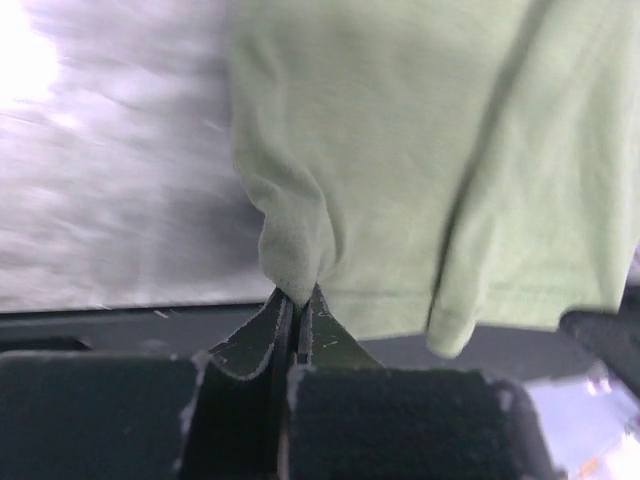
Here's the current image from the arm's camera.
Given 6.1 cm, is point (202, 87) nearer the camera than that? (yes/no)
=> no
